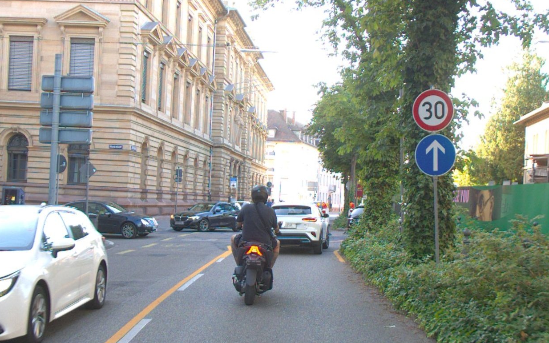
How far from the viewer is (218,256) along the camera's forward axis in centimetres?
1928

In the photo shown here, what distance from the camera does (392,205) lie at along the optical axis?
68.1 feet

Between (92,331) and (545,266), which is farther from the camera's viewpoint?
(92,331)

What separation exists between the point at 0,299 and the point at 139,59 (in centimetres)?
3259

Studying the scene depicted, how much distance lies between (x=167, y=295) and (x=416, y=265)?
3984mm

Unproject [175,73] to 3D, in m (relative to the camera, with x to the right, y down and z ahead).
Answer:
(-6.40, -5.98, 46.23)

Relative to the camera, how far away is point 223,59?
59519 mm

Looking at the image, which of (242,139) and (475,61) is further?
(242,139)

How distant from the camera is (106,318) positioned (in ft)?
30.2

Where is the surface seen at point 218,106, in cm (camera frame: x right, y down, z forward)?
(-460, -508, 5939)

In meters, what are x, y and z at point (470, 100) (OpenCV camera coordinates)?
(3.44, -1.19, 12.80)

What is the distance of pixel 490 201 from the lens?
1965 cm

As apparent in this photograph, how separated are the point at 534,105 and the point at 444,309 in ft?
237

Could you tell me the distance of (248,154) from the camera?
7257 cm

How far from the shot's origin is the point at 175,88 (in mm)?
47690

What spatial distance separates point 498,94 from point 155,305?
71958mm

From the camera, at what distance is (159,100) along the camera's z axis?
4275cm

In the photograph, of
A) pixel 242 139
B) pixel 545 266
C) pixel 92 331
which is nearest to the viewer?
pixel 545 266

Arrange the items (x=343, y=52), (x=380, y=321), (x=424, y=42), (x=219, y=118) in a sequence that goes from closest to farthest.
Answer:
1. (x=380, y=321)
2. (x=424, y=42)
3. (x=343, y=52)
4. (x=219, y=118)

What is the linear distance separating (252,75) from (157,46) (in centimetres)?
3526

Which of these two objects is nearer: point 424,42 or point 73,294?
point 73,294

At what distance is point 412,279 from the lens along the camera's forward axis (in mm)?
9349

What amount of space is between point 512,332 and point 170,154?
4079cm
